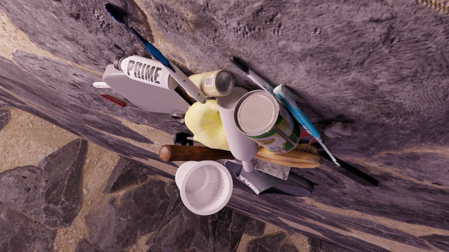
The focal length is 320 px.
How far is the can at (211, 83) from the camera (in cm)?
49.2
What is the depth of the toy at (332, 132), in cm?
50.5
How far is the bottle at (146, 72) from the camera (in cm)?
53.5
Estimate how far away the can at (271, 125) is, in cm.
47.9
